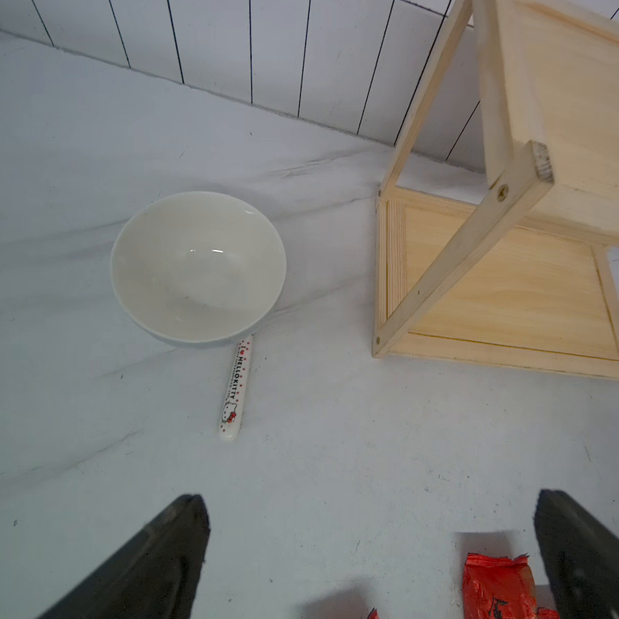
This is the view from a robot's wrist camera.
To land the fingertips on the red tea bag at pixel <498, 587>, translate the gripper 0.103m right, 0.207m down and 0.084m forward.
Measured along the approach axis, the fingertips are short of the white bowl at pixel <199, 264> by 0.231m.
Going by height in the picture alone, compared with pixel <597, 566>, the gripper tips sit higher.
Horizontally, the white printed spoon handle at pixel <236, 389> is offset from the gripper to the left.
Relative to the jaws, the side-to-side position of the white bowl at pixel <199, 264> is 0.143m left.
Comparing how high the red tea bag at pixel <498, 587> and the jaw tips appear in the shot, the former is lower.
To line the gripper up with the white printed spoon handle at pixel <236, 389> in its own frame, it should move 0.101m left and 0.094m down.
